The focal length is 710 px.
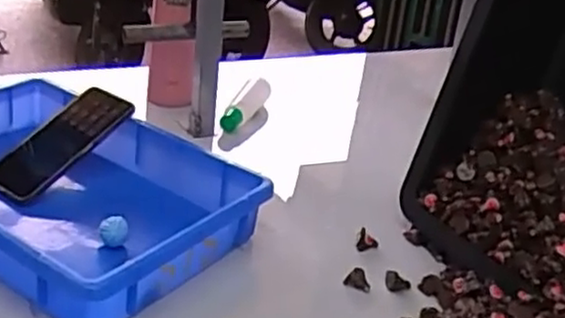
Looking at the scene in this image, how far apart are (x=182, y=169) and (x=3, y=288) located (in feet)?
0.725

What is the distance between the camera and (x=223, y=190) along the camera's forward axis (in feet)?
2.347

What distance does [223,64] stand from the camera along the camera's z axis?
1.147m

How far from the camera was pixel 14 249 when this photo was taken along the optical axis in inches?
21.80

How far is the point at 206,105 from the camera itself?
863 mm

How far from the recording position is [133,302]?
567 millimetres

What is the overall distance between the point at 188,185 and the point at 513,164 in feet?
1.068

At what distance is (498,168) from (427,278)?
0.128 meters

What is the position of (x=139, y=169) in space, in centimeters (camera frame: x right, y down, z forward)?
(-15.9, 1.0, 78.1)

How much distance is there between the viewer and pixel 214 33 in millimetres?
858

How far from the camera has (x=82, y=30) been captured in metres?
2.663

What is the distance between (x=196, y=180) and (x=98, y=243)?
0.422 ft

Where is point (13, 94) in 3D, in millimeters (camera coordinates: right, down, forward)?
(-313, -76, 806)

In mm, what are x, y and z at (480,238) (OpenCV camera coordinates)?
(181, 71, 673)

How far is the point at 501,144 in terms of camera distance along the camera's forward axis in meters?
0.709

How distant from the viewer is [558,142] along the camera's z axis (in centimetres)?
68.4

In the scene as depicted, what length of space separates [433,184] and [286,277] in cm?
17.2
